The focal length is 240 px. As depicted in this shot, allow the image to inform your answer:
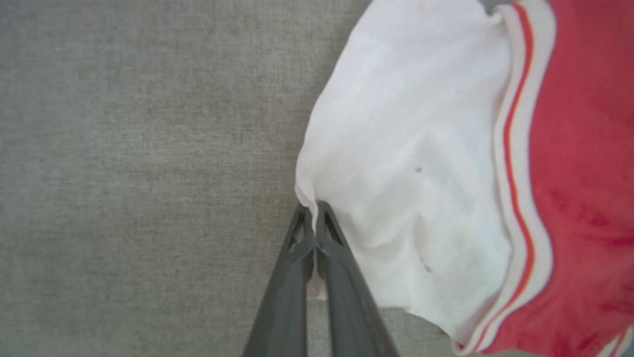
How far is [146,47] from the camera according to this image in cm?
9.2

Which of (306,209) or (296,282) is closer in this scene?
(296,282)

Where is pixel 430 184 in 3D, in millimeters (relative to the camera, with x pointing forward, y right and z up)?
(103, 48, 2)

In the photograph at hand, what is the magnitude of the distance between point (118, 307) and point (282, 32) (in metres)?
0.13

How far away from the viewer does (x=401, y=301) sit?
0.11 metres

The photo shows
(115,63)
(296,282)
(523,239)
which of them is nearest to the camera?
(296,282)

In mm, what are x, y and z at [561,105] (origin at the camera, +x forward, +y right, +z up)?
(109, 116, 40)

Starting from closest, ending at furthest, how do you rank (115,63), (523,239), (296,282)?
(296,282) < (115,63) < (523,239)

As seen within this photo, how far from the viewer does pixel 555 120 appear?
10.9 centimetres

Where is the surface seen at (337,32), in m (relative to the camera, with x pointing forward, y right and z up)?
(0.100, 0.009, 0.066)

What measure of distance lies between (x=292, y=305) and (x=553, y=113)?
0.14 m

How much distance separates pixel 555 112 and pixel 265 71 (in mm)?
134

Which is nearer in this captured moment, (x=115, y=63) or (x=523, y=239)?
(x=115, y=63)

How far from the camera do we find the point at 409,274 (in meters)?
0.10

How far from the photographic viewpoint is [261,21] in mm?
96

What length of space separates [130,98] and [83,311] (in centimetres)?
8.9

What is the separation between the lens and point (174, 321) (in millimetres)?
99

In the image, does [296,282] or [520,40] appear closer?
[296,282]

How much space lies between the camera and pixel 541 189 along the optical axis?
0.366 feet

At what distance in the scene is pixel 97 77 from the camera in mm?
91

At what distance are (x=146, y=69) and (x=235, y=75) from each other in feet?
0.11

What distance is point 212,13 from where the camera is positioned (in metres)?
0.09

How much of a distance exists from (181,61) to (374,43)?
0.08 metres
